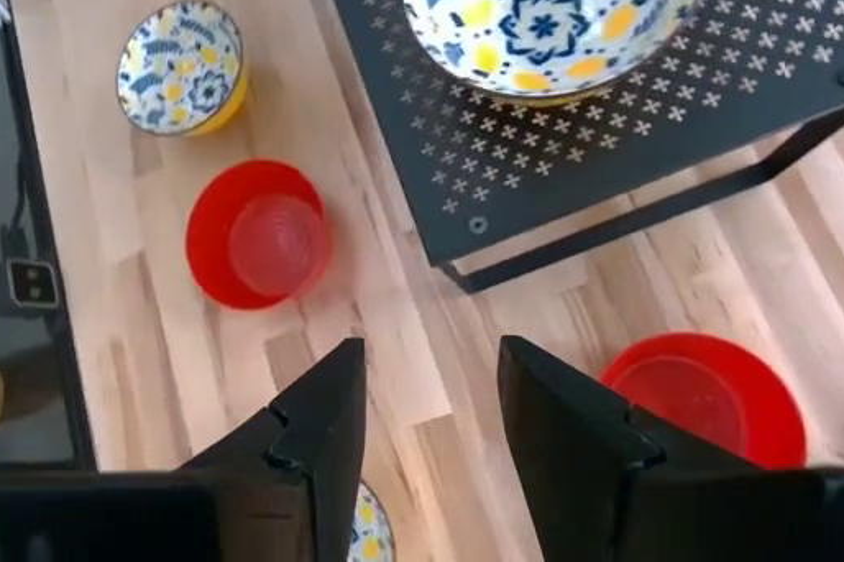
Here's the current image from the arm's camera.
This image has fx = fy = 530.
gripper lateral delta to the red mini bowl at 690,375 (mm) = right by 195
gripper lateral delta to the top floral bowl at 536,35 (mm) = right by 61
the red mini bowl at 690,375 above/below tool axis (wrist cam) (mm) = down by 139
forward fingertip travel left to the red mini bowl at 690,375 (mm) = 217
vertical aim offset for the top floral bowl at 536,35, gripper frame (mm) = up by 72
